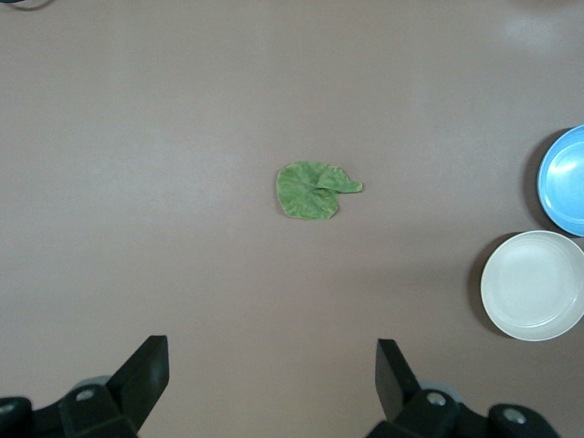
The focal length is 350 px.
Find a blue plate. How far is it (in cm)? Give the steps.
Location: (567, 181)
Opposite edges: (560, 137), (560, 227)
Size in the image = 227 - 137 = 90 px
Physical size ~ 15.6 cm
Distance = focal length * physical size / size in the image = 350 * 15.6 / 90 = 60.7 cm
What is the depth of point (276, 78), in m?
0.61
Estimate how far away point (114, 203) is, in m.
0.63
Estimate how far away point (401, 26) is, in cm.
61.1
